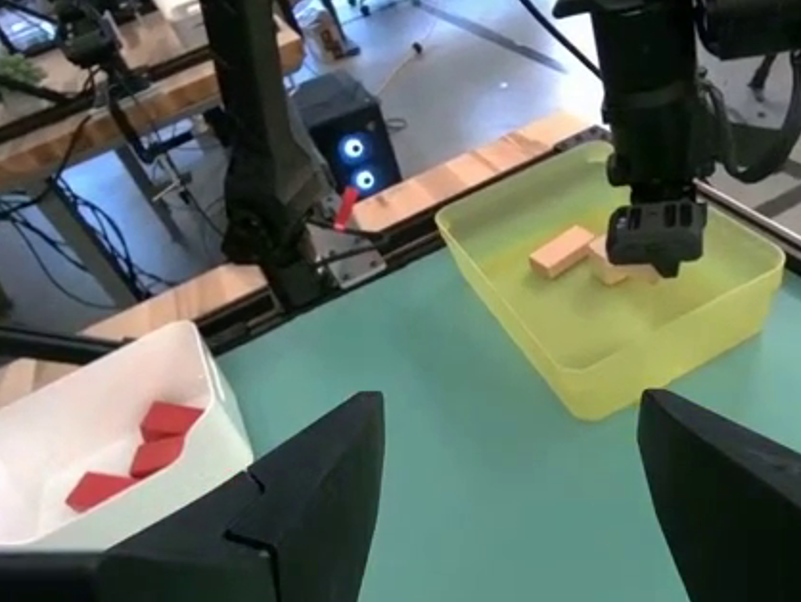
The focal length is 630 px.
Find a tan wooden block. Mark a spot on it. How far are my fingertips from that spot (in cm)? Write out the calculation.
Where the fingertips would meet: at (527, 423), depth ~ 10.9 cm
Tan wooden block: at (562, 252), depth ~ 57.7 cm
Ahead = object depth - fingertip depth = 57.7 - 10.9 = 46.8 cm
Right of the fingertips ~ 7.7 cm
Down from the fingertips ~ -7.8 cm
Straight-line distance = sqrt(ahead**2 + right**2 + down**2) = sqrt(46.8**2 + 7.7**2 + (-7.8)**2) = 48.1 cm
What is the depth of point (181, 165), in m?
2.876
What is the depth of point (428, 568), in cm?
40.2
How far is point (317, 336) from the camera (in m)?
0.600
